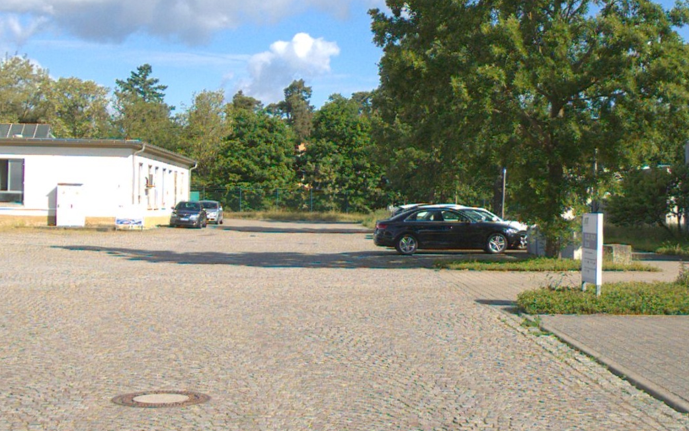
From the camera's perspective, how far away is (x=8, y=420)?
7.75m

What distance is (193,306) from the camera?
644 inches

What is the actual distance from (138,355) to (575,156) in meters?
16.3

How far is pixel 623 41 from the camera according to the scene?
2303 cm

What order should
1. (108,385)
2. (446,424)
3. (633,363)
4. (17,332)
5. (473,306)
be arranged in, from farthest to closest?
(473,306)
(17,332)
(633,363)
(108,385)
(446,424)

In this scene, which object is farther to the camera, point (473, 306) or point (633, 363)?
point (473, 306)

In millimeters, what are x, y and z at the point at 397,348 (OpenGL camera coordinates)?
(582, -1389, -11758)

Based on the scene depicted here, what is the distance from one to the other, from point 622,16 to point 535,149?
3725 millimetres

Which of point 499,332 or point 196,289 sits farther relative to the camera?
point 196,289

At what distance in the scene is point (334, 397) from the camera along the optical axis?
8.82 metres

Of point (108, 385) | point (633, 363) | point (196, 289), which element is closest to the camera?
point (108, 385)

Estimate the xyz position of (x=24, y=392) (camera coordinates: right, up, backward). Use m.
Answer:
(-2.68, -1.41, -8.96)

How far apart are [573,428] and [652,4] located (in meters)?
19.4

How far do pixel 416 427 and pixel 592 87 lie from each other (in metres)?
19.0

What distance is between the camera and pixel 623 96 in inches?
953

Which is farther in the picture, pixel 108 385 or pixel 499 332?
pixel 499 332

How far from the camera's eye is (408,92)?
25726 mm

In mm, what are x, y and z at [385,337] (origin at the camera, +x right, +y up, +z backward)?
(485, -1375, -12606)

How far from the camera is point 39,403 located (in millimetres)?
8386

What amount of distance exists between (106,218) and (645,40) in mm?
36105

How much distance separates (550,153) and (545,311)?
11901 millimetres

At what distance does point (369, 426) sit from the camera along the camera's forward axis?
756 cm

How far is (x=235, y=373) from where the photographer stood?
992 cm
